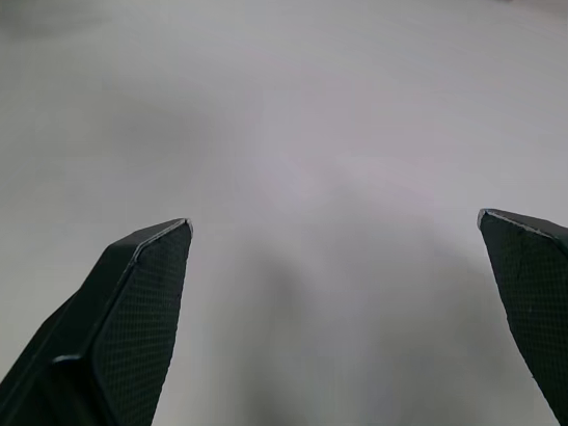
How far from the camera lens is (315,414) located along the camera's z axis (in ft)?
0.395

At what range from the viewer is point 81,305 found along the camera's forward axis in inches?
2.53

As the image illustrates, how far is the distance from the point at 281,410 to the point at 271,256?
0.055m

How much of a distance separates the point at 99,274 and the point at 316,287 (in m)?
0.090

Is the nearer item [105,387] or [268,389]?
[105,387]

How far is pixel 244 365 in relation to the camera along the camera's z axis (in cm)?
12.7

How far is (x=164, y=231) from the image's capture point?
8.7 centimetres

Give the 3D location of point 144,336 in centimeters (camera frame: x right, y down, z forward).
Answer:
(-2.5, 2.2, 7.3)

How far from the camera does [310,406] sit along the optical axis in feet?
0.399

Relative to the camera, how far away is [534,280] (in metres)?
0.078

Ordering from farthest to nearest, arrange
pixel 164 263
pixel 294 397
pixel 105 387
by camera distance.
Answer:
pixel 294 397 > pixel 164 263 > pixel 105 387

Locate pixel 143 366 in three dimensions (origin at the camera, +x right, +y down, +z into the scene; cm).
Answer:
(-2.5, 2.7, 7.3)

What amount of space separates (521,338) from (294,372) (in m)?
0.069

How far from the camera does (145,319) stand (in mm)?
74

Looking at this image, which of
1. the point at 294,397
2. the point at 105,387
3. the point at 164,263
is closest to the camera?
the point at 105,387

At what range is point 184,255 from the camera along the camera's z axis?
0.323 feet

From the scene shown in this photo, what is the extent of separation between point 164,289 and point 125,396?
0.076ft

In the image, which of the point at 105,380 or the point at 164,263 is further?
the point at 164,263

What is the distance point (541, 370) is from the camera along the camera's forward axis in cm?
7.5

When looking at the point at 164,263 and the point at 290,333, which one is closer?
the point at 164,263

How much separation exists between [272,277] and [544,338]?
0.091m

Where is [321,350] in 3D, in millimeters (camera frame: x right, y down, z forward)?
(12, 44, 132)

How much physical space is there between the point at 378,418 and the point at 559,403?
0.057 m
